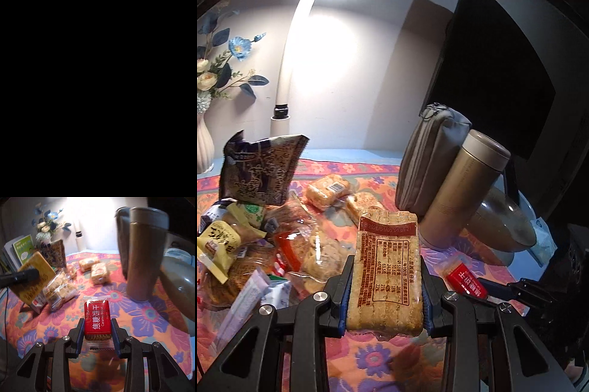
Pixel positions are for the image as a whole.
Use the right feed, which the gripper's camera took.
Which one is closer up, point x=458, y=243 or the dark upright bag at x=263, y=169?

the dark upright bag at x=263, y=169

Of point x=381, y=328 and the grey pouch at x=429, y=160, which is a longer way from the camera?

the grey pouch at x=429, y=160

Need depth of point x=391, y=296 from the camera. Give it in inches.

3.1 inches

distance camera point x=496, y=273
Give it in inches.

11.8 inches

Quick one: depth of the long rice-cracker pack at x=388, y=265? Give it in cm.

9.0 centimetres

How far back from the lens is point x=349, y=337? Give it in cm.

15.7 centimetres

